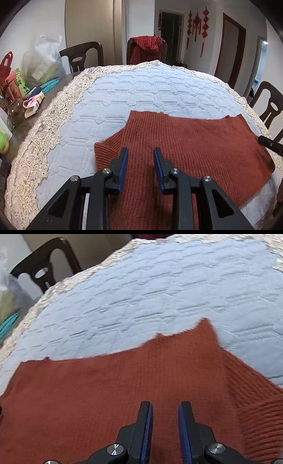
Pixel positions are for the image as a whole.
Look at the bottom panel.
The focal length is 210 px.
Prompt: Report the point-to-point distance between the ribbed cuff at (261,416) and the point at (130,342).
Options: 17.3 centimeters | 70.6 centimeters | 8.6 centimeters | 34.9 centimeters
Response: 17.3 centimeters

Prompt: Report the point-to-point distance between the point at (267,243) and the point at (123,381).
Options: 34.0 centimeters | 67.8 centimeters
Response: 34.0 centimeters

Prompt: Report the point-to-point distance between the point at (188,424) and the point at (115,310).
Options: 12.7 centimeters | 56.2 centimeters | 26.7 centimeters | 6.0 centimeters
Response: 26.7 centimeters

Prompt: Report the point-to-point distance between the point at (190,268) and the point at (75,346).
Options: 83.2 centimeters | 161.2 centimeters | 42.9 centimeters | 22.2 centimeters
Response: 22.2 centimeters

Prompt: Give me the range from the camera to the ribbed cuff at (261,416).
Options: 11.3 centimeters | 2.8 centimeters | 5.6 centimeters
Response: 11.3 centimeters

